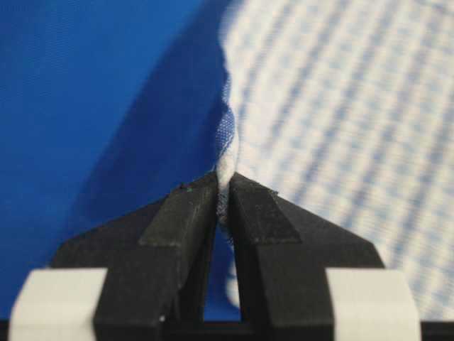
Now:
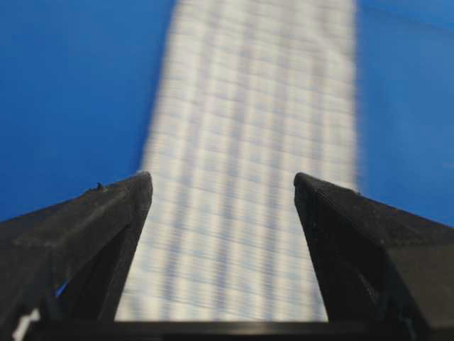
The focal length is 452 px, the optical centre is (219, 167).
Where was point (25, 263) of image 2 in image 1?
on the gripper
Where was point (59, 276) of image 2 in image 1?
on the gripper
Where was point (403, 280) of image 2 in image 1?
on the gripper
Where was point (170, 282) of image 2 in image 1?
out of view
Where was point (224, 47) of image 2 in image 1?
out of view
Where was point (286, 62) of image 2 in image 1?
out of view
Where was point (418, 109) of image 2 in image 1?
out of view
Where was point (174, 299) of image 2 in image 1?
out of view
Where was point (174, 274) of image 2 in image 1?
out of view
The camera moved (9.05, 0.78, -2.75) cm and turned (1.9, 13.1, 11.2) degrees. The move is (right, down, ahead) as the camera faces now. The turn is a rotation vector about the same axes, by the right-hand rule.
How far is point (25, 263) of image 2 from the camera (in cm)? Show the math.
Same point in image 1: it moves with the camera, so can't triangulate
Depth ≈ 8.9 cm
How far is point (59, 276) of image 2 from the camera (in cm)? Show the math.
Same point in image 1: it moves with the camera, so can't triangulate
Depth ≈ 9.0 cm
